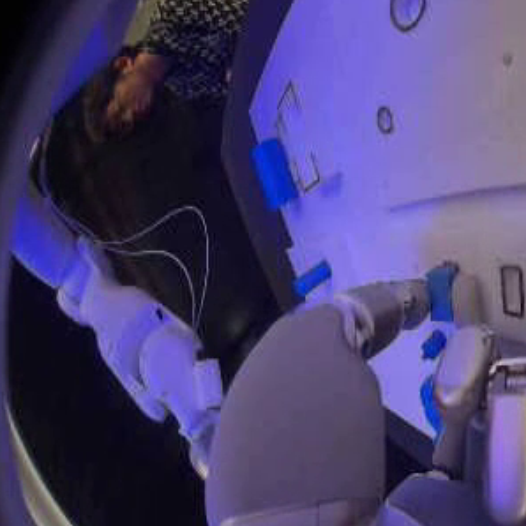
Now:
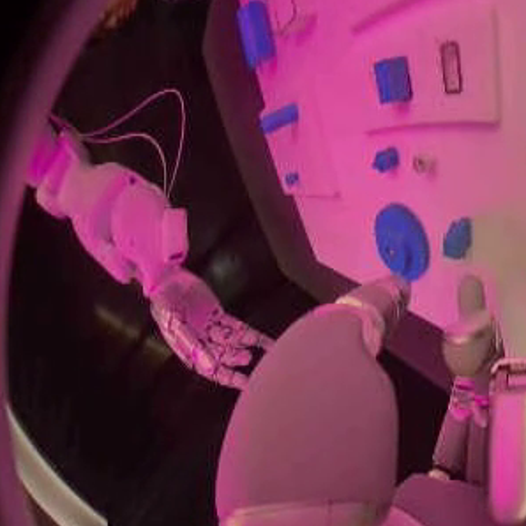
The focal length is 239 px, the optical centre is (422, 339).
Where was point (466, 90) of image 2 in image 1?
out of view
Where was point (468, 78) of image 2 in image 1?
out of view
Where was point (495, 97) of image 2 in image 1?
out of view
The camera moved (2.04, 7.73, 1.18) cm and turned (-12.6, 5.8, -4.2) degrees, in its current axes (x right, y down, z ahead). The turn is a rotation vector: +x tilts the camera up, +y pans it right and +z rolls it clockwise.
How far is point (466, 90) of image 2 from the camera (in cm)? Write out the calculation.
Match in image 1: out of view, so can't triangulate
Estimated depth ~ 10.3 cm
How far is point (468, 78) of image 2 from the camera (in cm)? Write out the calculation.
Match in image 1: out of view, so can't triangulate
Estimated depth ~ 9.9 cm
